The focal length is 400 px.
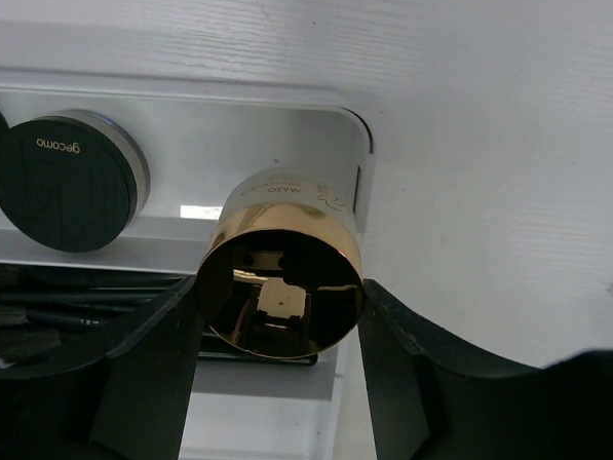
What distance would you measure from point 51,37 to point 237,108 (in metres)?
0.09

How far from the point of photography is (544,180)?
206 millimetres

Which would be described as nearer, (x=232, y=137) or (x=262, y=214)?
(x=262, y=214)

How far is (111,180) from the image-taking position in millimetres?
172

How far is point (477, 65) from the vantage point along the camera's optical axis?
18.4 centimetres

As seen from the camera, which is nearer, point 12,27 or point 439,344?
point 439,344

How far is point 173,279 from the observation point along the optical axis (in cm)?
21.2

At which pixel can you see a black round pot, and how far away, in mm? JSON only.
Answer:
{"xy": [66, 183], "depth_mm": 172}

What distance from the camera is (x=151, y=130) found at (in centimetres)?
19.0

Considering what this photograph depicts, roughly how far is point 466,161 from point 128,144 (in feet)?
0.54

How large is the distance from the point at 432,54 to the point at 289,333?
0.14m

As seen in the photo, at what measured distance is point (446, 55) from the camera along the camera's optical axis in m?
0.18

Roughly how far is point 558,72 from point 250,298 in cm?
17.1

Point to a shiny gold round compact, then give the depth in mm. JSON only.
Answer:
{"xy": [280, 295], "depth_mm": 141}

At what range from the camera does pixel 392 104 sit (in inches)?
7.51

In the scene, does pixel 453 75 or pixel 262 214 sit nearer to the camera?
pixel 262 214

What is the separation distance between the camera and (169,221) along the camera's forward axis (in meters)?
0.21

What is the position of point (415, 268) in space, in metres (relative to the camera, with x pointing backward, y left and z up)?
(-0.228, -0.061, -0.022)

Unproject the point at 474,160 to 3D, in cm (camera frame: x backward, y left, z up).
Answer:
(-20.2, -8.4, 3.5)
